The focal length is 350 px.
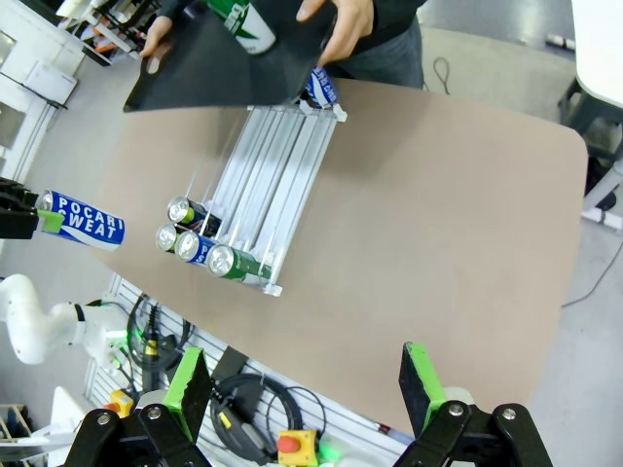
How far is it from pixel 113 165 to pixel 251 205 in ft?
1.82

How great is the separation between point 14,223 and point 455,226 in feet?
1.99

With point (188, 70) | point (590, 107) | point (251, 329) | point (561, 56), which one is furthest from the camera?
point (561, 56)

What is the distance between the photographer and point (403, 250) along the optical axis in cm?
57.8

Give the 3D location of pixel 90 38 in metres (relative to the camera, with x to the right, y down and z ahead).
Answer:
(-2.130, -1.949, 2.520)

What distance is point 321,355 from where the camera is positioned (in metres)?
0.59

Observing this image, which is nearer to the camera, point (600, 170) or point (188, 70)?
point (188, 70)

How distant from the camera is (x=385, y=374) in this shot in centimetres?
54.2

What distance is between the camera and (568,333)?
1125mm

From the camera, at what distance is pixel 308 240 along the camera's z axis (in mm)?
644

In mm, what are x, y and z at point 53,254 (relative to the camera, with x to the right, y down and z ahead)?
(-2249, 112, 2503)

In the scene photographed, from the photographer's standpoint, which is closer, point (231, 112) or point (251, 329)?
point (251, 329)

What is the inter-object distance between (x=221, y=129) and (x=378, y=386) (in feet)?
2.11

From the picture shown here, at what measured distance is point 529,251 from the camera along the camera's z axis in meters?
0.50

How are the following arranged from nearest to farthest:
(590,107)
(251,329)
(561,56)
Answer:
(251,329)
(590,107)
(561,56)

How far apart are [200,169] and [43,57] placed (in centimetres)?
392.4

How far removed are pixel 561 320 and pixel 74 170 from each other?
3.57 m

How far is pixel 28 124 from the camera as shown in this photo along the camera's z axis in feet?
9.81

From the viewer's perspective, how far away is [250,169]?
72.2cm

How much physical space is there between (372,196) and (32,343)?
81.3 cm

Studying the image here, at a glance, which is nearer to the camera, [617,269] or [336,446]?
[336,446]

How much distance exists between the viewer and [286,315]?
629mm

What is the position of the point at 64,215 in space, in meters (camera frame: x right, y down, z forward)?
(-0.295, -0.031, 0.350)
